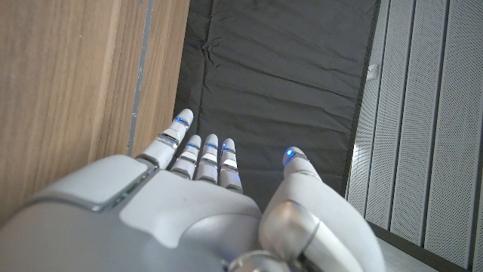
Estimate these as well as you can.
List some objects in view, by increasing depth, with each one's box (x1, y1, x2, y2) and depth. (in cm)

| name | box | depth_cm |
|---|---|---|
| brown wooden panel | [132, 0, 189, 156] | 35.2 |
| black fabric sheet | [174, 0, 377, 209] | 70.1 |
| perforated metal panel | [390, 0, 447, 246] | 113.8 |
| perforated metal panel | [365, 0, 414, 230] | 134.2 |
| perforated metal panel | [348, 0, 389, 216] | 149.4 |

